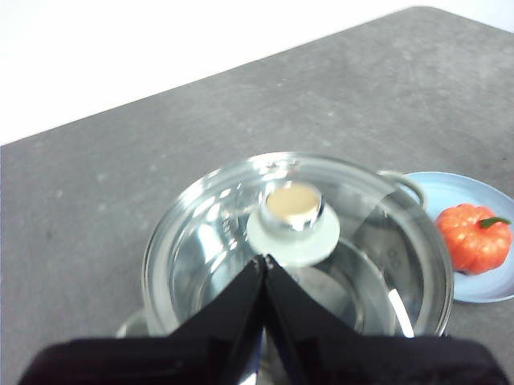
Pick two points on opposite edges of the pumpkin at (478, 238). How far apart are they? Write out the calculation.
Real span ≈ 8.0 cm
Edges: (464, 203), (491, 269)
Apparent span = sqrt((491 - 464)^2 + (269 - 203)^2) = 71 px
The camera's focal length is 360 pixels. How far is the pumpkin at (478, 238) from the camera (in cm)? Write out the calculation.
Depth = focal length * real span / apparent span = 360 * 8.0 / 71 = 40.6 cm
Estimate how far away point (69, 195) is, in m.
0.569
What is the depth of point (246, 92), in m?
0.766
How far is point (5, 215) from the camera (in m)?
0.545
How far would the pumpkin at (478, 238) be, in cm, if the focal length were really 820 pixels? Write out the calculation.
Depth = focal length * real span / apparent span = 820 * 8.0 / 71 = 92.4 cm
